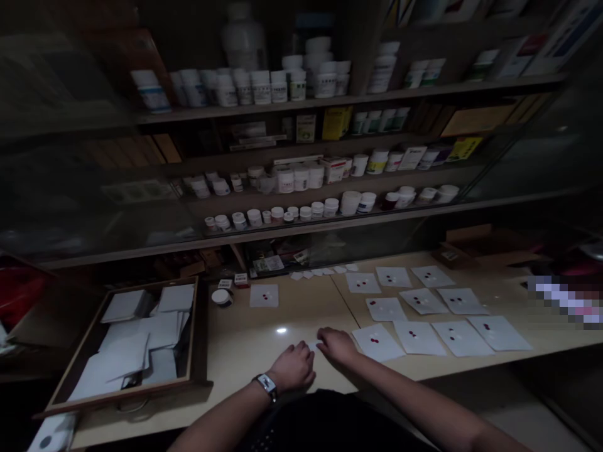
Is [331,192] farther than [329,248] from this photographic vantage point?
No

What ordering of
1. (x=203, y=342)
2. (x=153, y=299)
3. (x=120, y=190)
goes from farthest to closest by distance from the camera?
(x=153, y=299) → (x=203, y=342) → (x=120, y=190)

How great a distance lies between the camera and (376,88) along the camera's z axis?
13.53 inches

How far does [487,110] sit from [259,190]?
1.821 feet

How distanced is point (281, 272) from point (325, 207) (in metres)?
0.393

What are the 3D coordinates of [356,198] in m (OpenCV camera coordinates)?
(0.146, -0.103, 0.576)

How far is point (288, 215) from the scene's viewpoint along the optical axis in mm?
543

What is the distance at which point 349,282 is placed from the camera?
29.77 inches

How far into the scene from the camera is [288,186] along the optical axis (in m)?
0.493

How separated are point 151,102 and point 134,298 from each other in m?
0.700

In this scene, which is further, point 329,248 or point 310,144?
point 329,248

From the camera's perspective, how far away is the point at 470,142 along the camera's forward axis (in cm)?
59.7

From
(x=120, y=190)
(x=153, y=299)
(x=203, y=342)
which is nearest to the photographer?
(x=120, y=190)

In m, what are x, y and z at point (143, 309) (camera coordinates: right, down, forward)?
(-0.498, 0.351, 0.558)

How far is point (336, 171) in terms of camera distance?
524 mm

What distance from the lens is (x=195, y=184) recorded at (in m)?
0.454

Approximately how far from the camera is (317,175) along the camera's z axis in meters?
0.495

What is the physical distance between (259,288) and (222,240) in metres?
0.314

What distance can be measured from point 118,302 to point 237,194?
0.598 m

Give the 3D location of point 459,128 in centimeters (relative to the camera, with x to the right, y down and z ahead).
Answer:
(36.4, -30.7, 53.2)

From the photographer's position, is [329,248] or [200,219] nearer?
[200,219]

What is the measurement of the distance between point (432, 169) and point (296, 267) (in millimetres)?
593

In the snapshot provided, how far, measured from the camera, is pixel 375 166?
1.893ft
